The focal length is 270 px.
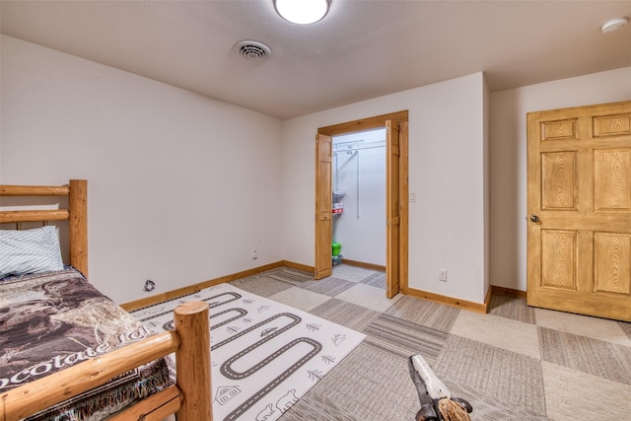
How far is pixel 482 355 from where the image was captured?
79.9 inches

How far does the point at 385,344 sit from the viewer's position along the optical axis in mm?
2180

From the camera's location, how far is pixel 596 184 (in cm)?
261

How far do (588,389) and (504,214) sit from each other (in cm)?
198

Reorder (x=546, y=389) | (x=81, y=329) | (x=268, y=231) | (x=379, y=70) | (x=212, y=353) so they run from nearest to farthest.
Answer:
(x=81, y=329) < (x=546, y=389) < (x=212, y=353) < (x=379, y=70) < (x=268, y=231)

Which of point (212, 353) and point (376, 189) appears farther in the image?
point (376, 189)

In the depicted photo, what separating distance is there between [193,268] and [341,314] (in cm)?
188

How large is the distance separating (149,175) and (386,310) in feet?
9.58

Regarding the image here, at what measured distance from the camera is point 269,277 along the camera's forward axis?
391 cm

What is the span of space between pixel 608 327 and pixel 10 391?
12.4ft

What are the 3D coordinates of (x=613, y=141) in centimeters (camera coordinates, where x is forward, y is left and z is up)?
(254, -281, 65)

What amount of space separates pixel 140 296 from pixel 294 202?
7.85ft

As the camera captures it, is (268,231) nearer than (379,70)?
No

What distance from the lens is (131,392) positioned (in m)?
0.84

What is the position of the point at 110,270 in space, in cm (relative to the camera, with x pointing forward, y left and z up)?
(263, 200, -59)

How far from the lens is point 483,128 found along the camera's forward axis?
2748 mm

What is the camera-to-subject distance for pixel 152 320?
253cm

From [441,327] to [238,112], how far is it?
3566 mm

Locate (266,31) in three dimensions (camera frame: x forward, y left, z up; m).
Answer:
(2.01, 0.36, 1.34)

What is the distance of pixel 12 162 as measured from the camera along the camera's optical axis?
2143 mm

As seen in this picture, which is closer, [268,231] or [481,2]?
[481,2]

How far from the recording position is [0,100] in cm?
208

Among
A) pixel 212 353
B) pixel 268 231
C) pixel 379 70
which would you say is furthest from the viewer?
pixel 268 231
